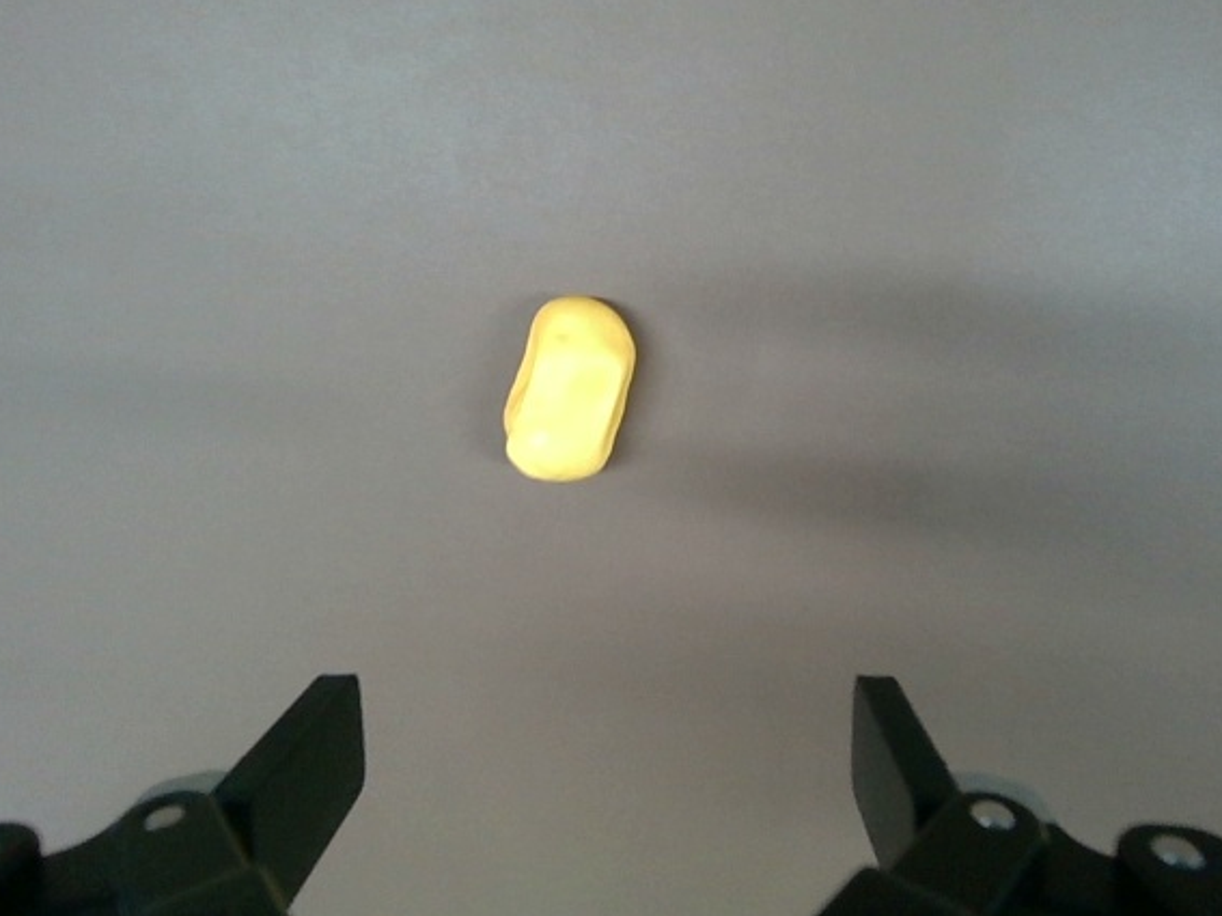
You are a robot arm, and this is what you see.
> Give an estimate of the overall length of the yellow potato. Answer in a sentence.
That's around 3.4 inches.
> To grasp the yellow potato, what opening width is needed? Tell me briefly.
1.9 inches, roughly.
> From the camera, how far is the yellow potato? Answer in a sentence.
It's roughly 14.7 inches from the lens.
